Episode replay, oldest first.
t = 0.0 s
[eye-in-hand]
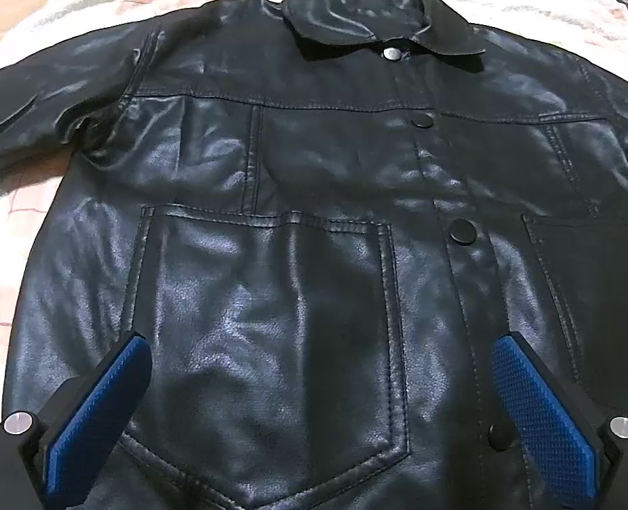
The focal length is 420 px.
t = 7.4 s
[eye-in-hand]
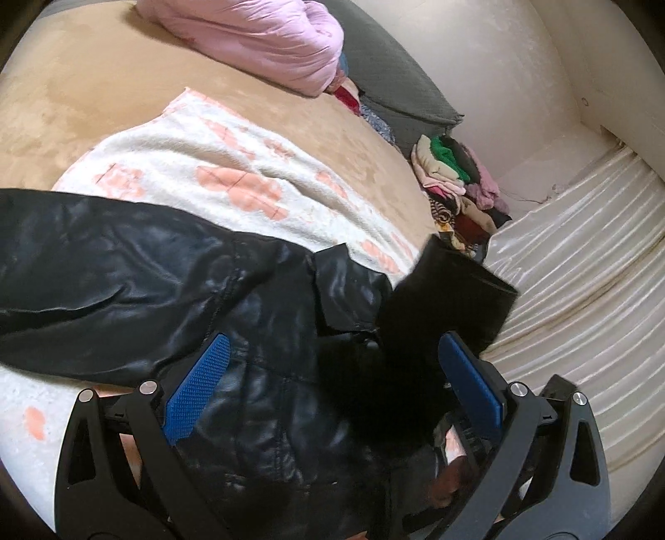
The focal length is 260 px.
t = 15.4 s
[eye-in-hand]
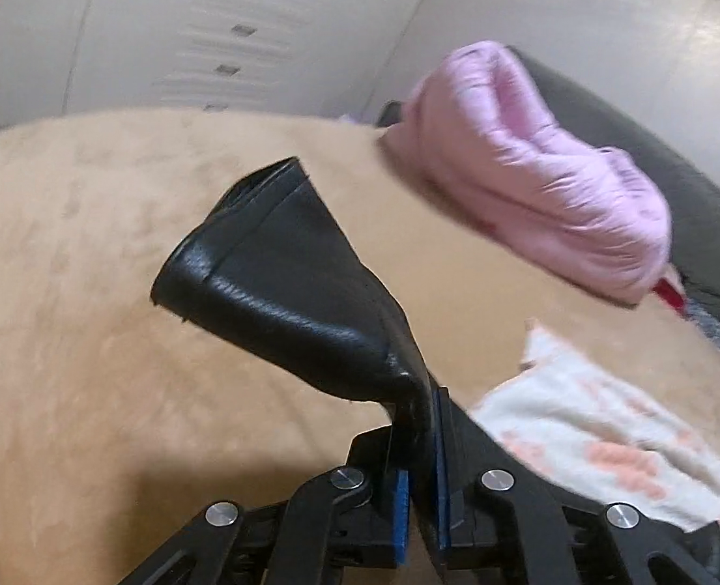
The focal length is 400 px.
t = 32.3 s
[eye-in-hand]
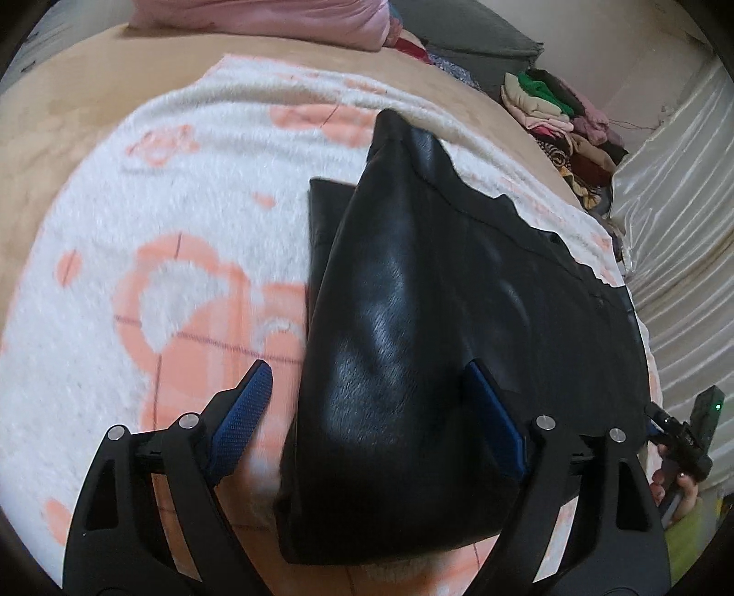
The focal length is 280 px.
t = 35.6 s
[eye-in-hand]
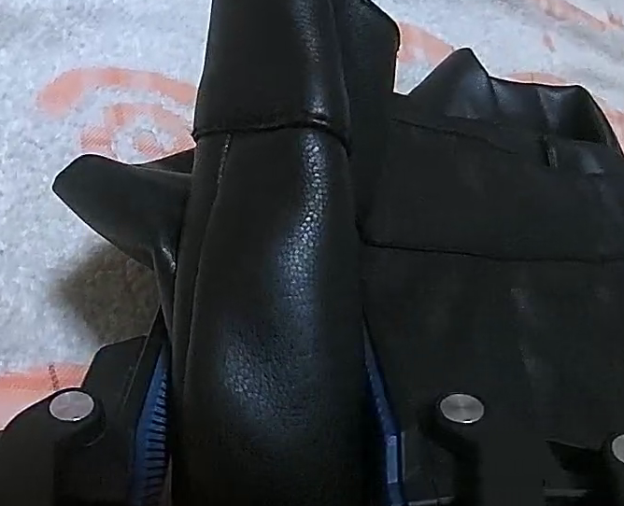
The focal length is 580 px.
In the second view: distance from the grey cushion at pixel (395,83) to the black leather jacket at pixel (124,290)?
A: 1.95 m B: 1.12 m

A

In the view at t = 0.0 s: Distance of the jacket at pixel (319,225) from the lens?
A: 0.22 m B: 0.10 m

A

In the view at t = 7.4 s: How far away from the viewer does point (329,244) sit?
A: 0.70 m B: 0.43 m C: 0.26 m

B

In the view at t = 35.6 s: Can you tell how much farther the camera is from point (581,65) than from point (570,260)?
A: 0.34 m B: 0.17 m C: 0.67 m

B

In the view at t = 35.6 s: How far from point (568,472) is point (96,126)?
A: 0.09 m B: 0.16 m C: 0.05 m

B

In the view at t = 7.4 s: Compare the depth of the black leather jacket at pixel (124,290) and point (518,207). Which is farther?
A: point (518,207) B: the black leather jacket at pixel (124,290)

A

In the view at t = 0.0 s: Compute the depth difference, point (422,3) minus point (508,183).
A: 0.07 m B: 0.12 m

B

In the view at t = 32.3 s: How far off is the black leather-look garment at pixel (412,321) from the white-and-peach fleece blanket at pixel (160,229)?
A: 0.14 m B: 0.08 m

A

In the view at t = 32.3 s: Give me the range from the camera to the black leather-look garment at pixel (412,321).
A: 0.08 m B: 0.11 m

B

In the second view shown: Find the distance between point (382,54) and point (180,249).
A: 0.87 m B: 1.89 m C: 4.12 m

B

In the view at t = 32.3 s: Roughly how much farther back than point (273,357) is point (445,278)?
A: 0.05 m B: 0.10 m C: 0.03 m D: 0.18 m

C

